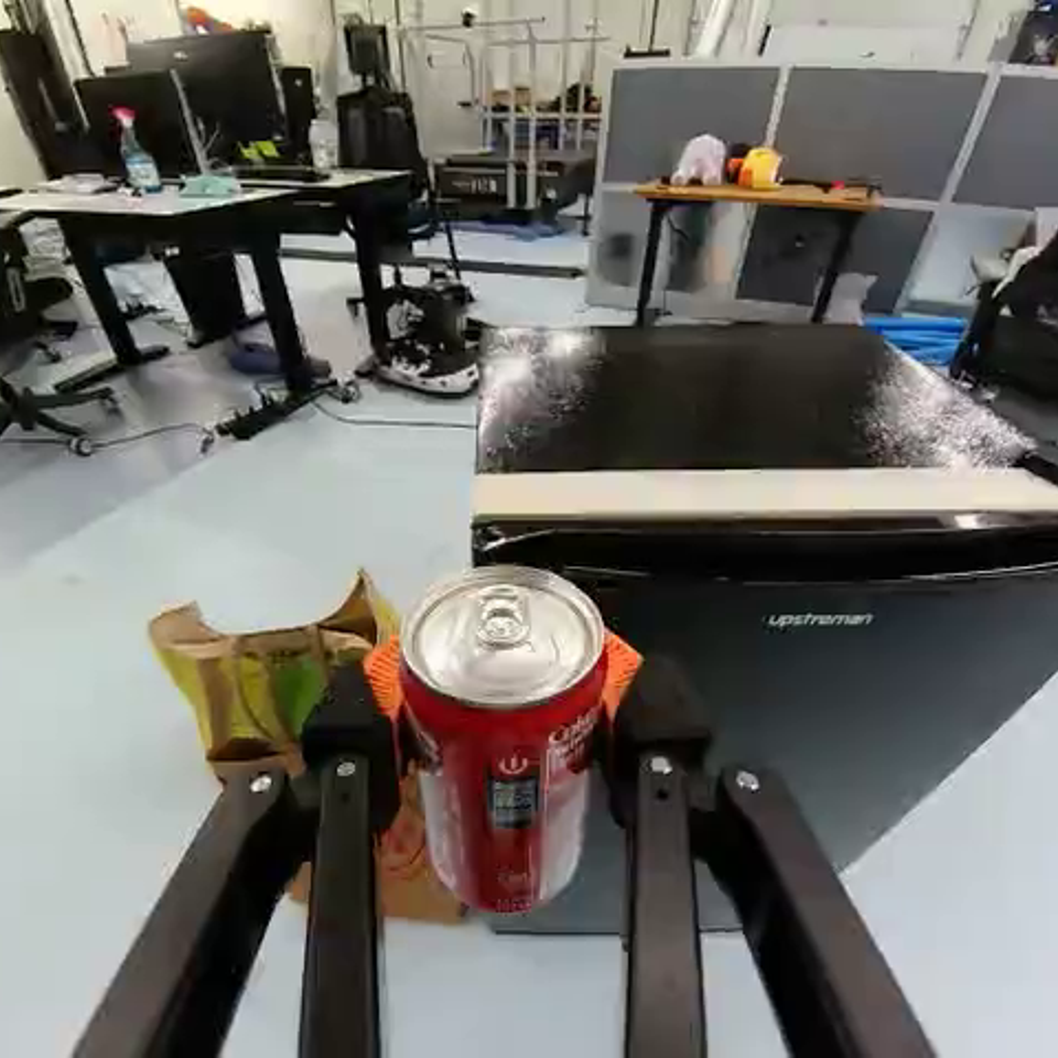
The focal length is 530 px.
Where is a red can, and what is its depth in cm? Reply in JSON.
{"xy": [503, 772], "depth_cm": 14.4}
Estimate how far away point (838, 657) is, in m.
0.383
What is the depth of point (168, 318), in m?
3.350
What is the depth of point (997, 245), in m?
2.481
